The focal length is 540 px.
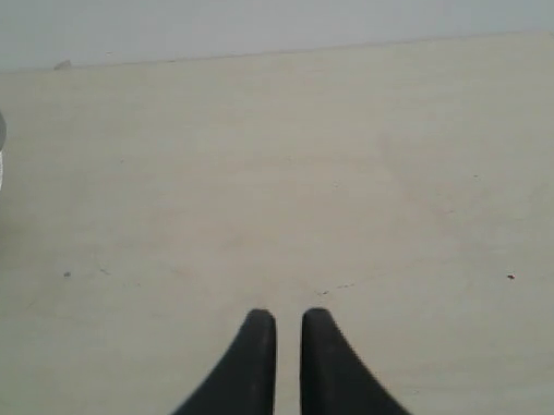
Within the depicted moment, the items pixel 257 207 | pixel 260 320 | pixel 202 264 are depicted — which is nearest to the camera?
pixel 260 320

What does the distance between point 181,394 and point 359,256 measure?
14.4cm

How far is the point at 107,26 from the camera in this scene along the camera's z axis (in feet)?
2.072

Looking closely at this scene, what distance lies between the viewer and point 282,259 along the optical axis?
1.187ft

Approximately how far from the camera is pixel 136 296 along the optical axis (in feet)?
1.128

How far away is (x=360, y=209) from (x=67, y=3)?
0.432 metres

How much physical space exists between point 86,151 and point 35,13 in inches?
9.23

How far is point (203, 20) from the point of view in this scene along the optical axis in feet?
2.062

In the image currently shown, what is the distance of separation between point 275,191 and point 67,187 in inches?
6.72

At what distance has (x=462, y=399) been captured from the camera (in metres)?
0.271

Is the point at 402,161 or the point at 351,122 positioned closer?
the point at 402,161

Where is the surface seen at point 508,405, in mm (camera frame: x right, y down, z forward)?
(115, 98, 266)

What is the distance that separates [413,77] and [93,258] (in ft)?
1.249

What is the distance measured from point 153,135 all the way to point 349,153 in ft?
0.611

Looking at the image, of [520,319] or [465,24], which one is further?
[465,24]

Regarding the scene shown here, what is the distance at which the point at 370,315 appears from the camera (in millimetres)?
317

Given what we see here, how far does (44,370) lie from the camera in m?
0.304

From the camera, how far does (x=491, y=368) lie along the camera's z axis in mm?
283

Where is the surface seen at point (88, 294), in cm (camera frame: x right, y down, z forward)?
(-11.9, 5.5, 34.7)

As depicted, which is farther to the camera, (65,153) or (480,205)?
(65,153)

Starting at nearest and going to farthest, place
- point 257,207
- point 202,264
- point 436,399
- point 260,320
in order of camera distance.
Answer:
1. point 260,320
2. point 436,399
3. point 202,264
4. point 257,207

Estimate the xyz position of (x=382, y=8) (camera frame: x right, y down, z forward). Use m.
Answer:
(0.123, -0.233, 0.625)

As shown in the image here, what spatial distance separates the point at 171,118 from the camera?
21.12 inches
